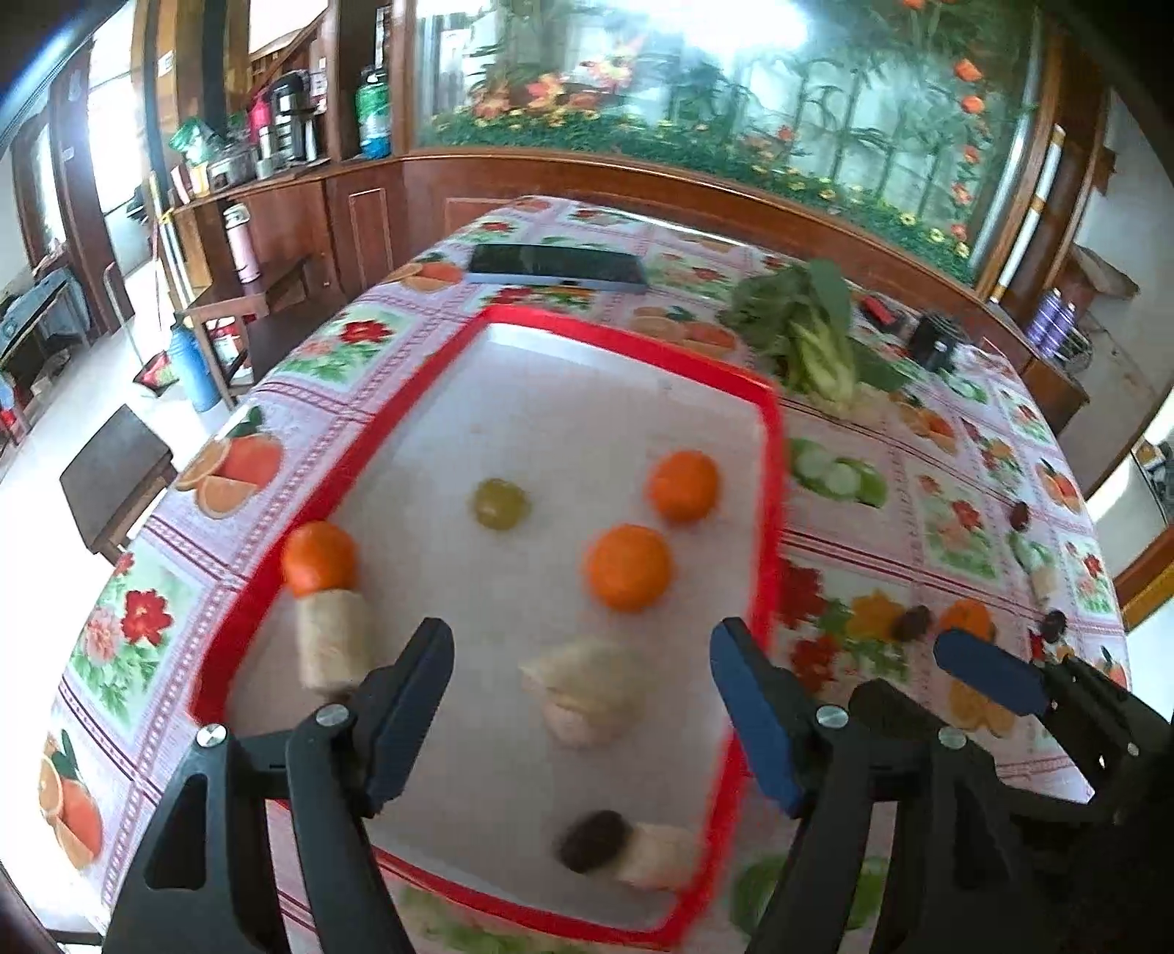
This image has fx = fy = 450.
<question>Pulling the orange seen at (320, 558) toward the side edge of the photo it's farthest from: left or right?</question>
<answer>right</answer>
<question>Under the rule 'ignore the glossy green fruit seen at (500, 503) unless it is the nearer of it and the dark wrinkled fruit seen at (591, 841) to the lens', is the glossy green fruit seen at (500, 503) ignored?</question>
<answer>yes</answer>
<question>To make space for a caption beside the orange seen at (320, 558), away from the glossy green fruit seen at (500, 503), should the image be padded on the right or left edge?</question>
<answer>left</answer>
